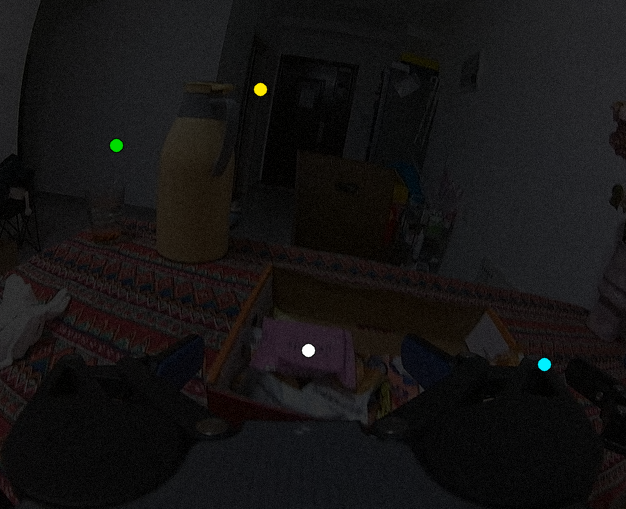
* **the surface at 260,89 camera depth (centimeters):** 352.4
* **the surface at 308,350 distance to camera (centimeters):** 26.5
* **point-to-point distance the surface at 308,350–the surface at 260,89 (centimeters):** 399.2
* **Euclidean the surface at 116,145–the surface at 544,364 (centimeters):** 327.4
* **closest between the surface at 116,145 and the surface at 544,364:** surface at 544,364
